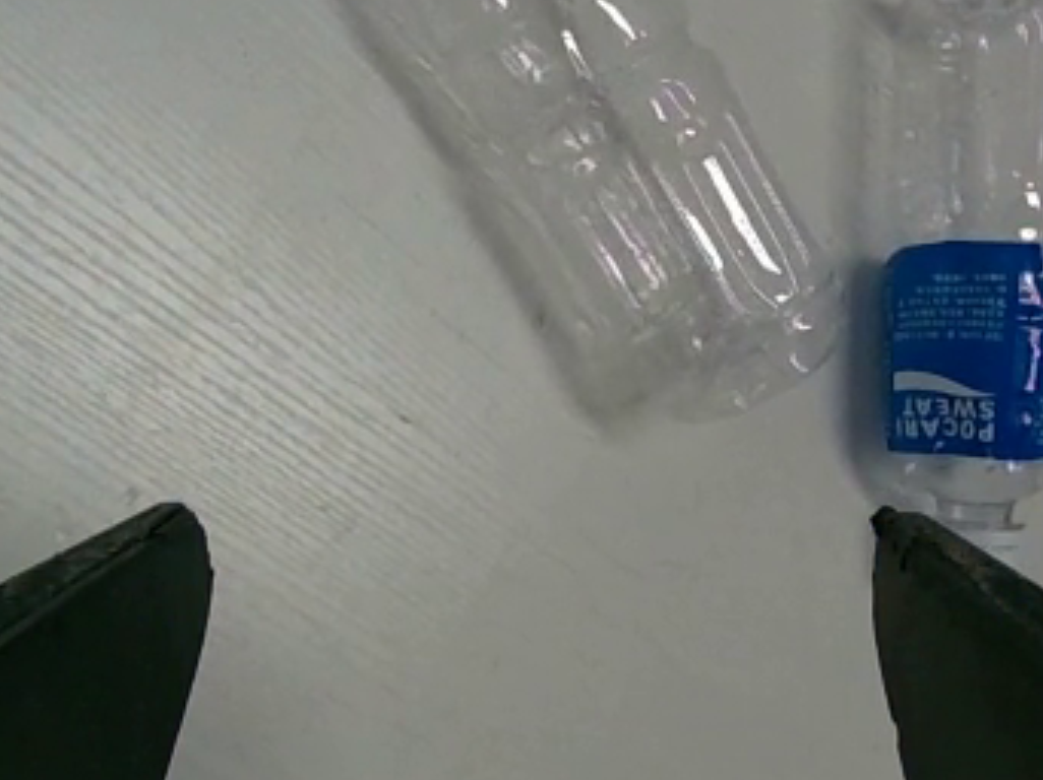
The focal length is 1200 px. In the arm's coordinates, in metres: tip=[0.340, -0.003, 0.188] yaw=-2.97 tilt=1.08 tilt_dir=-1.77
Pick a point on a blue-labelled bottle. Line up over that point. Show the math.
Blue-labelled bottle: at (977, 193)
Going straight down, the gripper lands at: (158, 516)
Offset right in the picture ≈ 0.243 m
Offset up in the picture ≈ 0.104 m
Picture right, in the arm's axes = (cos(yaw), sin(yaw)) = (cos(-2.97), sin(-2.97)) = (-0.985, -0.171)
Picture up, in the arm's axes = (-sin(yaw), cos(yaw)) = (0.171, -0.985)
Move = offset right * picture right + offset up * picture up = 0.243 * (-0.985, -0.171) + 0.104 * (0.171, -0.985) = (-0.222, -0.144) m
Target = tip + move = (0.340, -0.003) + (-0.222, -0.144) = (0.118, -0.147) m
Length of the move = sqrt((-0.222)^2 + (-0.144)^2) = 0.265 m
Lined up before the move (within 0.02 m)? 0.265 >= 0.02, so no
